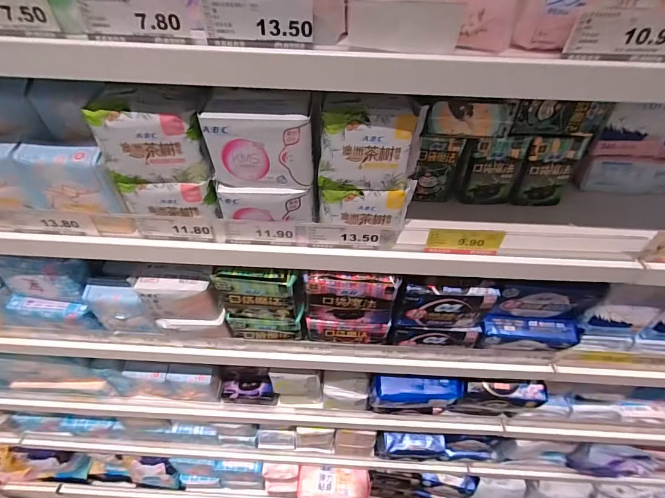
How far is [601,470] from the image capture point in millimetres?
934

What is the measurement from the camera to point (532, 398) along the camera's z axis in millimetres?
676

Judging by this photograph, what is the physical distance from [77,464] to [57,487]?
19.2cm

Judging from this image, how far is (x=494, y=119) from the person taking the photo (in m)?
0.430

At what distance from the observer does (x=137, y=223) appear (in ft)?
1.466

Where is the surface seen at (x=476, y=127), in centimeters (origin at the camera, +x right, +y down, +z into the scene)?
(17.4, -14.7, 43.6)

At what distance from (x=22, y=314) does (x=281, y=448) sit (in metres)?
0.704

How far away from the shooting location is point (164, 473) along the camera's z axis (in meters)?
1.102

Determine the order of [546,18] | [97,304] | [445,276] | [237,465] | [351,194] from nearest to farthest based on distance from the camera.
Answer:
[546,18], [351,194], [445,276], [97,304], [237,465]

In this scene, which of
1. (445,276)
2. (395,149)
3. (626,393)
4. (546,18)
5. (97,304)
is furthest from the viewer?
(626,393)

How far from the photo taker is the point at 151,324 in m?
0.595

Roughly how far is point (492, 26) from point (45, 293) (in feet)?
2.248

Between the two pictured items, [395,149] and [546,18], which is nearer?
[546,18]

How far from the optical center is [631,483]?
3.440ft

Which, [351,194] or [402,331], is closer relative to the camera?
[351,194]

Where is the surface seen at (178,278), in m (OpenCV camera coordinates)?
(-0.224, 0.043, 0.525)

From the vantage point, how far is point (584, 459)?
0.932m

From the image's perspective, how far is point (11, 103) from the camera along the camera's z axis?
0.413m

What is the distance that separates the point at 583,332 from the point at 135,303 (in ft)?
2.336

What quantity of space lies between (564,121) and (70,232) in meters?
0.638

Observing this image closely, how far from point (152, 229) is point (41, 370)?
571 millimetres

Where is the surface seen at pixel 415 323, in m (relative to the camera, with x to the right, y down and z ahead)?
(0.125, 0.113, 0.547)
